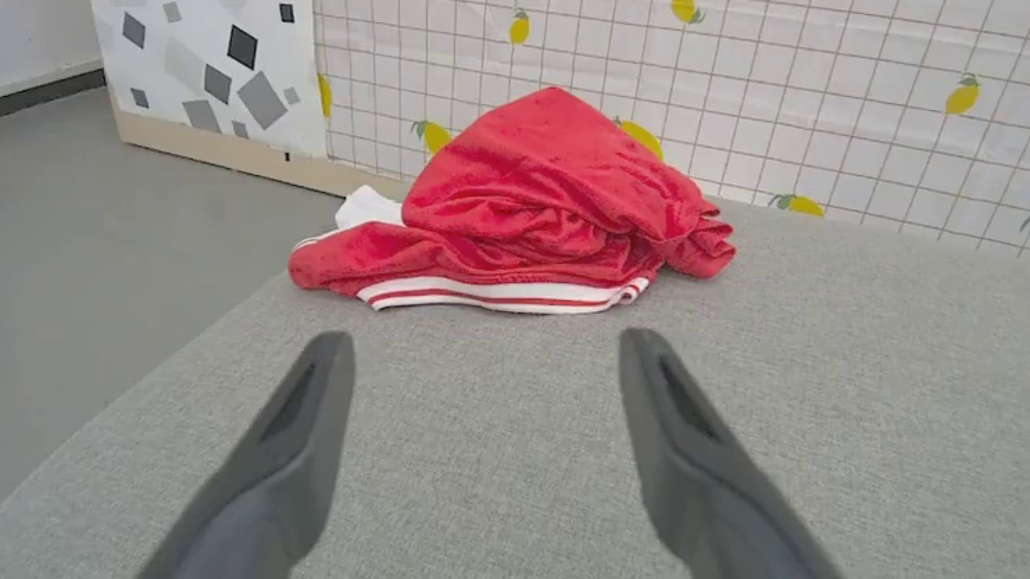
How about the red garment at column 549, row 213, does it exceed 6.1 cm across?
Yes

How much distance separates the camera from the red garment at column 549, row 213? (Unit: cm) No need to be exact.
Approx. 35 cm

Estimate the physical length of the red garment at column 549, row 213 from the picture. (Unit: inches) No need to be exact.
Approx. 9 in

